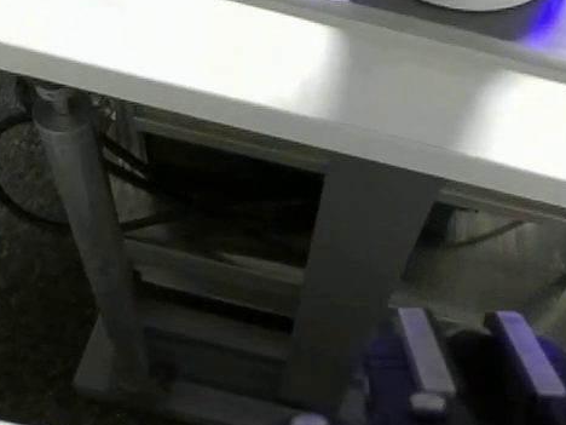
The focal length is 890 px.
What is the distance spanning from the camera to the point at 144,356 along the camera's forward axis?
0.92m

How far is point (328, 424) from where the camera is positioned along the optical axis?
118 mm

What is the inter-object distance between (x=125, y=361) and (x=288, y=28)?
49.7 cm

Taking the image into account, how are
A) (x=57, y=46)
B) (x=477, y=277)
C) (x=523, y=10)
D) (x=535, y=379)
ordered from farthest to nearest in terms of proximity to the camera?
1. (x=477, y=277)
2. (x=523, y=10)
3. (x=57, y=46)
4. (x=535, y=379)

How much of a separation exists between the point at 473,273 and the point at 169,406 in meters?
0.38

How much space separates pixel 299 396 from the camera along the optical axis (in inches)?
37.84

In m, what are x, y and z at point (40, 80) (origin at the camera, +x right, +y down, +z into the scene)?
(-0.140, -0.076, 0.519)

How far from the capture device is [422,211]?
1.925 feet

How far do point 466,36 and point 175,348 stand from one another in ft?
1.92

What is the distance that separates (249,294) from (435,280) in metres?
0.20

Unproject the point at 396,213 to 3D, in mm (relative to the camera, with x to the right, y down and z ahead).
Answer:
(78, 1, 600)

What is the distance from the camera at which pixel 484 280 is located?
3.119 ft

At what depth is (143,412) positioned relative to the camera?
106.1 cm

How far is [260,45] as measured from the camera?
0.51 m

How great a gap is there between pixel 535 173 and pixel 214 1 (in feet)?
0.68

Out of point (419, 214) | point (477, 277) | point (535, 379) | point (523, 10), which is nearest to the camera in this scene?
point (535, 379)

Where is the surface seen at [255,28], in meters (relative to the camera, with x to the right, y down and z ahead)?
(-0.015, -0.105, 0.510)

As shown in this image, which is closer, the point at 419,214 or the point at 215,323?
the point at 419,214

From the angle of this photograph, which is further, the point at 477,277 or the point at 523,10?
the point at 477,277

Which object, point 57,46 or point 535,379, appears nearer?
point 535,379

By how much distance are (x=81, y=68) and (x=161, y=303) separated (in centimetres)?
53.9

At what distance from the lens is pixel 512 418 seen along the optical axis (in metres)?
0.14

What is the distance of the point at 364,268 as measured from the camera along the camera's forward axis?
0.68 meters
